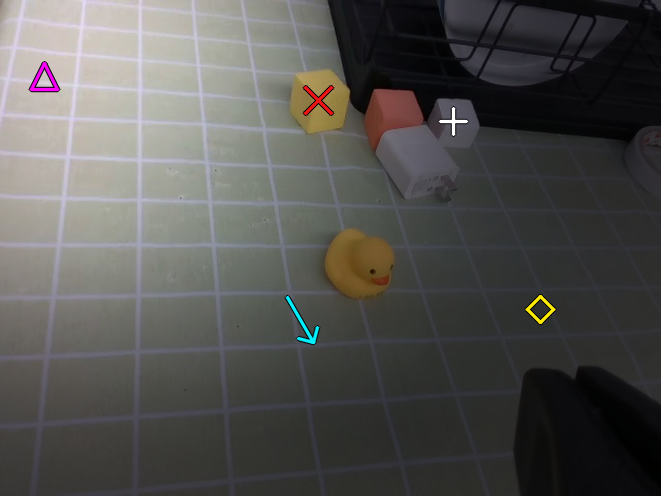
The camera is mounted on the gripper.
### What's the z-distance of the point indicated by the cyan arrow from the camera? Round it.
40 centimeters

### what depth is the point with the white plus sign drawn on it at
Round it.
54 centimeters

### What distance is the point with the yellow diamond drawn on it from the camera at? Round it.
46 centimeters

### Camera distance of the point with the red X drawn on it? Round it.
50 centimeters

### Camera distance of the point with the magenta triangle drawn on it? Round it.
49 centimeters

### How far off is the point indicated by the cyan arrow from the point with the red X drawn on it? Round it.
21 centimeters

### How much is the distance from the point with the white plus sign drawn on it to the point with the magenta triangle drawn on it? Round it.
33 centimeters

